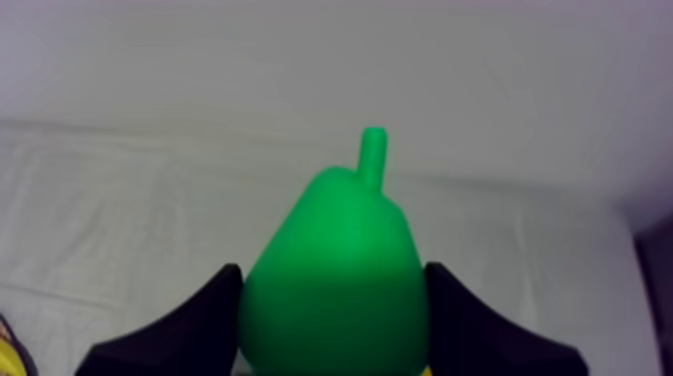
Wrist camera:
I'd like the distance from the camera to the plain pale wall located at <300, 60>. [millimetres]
363 mm

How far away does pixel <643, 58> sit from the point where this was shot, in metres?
0.329 m

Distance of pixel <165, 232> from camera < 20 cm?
no

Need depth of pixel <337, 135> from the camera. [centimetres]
45.8 cm

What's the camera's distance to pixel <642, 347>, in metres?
0.428 m

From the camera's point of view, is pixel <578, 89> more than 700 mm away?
no

